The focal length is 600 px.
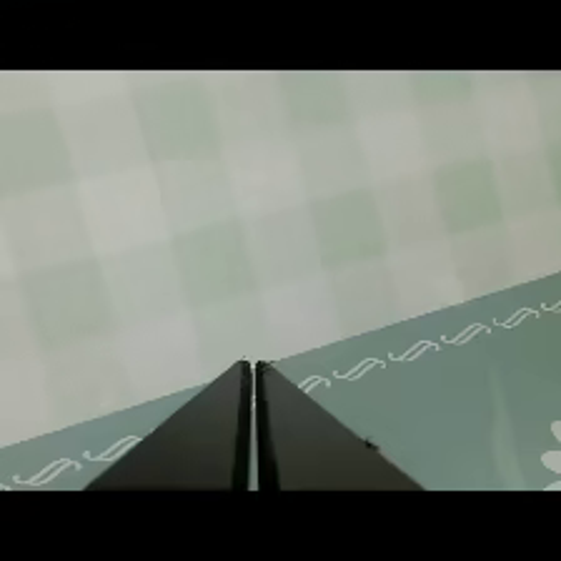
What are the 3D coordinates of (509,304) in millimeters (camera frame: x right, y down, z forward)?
(150, 8, 364)

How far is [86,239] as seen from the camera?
0.307 m

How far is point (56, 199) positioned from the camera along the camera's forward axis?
0.995ft

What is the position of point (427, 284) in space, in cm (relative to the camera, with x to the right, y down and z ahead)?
(9.7, -0.4, 35.2)

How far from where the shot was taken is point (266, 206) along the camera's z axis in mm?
329

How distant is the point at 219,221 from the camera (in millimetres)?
323

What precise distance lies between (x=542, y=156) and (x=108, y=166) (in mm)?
258

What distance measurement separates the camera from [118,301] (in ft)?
1.022

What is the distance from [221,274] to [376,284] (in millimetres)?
90

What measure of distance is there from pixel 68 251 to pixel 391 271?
0.178m

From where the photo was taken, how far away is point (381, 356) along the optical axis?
13.65 inches

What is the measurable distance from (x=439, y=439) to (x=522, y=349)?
7.5 centimetres

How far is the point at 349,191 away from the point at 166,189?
0.336ft

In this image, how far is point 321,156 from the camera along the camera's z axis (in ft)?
1.101

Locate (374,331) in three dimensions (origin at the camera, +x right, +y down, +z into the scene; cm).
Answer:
(6.5, 2.4, 34.5)

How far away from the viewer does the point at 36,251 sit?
30.1cm

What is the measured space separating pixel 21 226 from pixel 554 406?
32.6cm

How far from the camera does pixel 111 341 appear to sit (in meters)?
0.311
